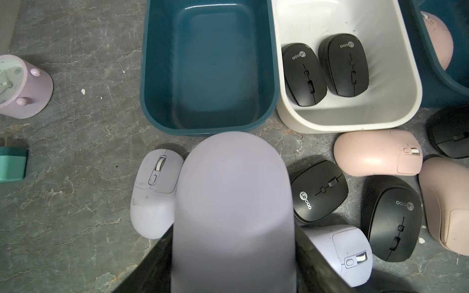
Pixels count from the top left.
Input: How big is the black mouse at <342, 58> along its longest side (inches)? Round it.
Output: It comes to about 4 inches.
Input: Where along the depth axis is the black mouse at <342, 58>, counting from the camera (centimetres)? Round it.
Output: The black mouse at <342, 58> sits about 24 centimetres away.
